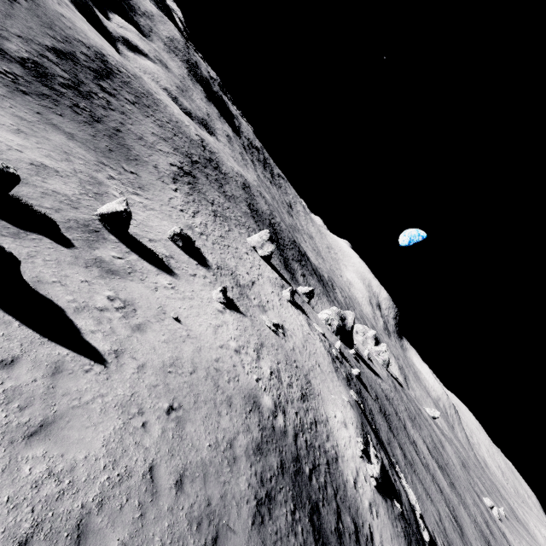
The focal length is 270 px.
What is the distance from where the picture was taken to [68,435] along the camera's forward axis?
6.90 m

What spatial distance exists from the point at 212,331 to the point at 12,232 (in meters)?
11.2

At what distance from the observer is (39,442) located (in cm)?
634

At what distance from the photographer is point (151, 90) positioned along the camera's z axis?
202 ft

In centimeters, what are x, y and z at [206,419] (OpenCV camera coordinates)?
(-276, 603, 1126)

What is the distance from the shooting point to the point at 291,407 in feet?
62.0

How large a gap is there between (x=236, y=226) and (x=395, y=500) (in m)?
47.3

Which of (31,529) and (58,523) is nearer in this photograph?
(31,529)

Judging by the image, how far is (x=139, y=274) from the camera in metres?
17.0

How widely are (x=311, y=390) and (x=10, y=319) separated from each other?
22.2 metres

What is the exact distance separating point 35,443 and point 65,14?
6395 cm

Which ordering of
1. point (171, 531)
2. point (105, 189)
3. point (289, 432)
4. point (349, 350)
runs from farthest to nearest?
point (349, 350), point (105, 189), point (289, 432), point (171, 531)

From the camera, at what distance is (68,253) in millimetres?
13070

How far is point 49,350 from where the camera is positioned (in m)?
8.20

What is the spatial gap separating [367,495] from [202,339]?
16.7 metres

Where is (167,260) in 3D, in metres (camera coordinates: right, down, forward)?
(-8.71, -1.02, 22.56)

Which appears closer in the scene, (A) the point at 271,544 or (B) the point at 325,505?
(A) the point at 271,544

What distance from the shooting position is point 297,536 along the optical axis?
11148 millimetres

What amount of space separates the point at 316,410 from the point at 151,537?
17.7m

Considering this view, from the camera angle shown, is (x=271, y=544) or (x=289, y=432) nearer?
(x=271, y=544)

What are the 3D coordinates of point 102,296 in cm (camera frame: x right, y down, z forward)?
(-770, 106, 1234)

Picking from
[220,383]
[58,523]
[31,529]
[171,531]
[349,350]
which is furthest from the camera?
[349,350]

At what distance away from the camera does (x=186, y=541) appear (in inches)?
290
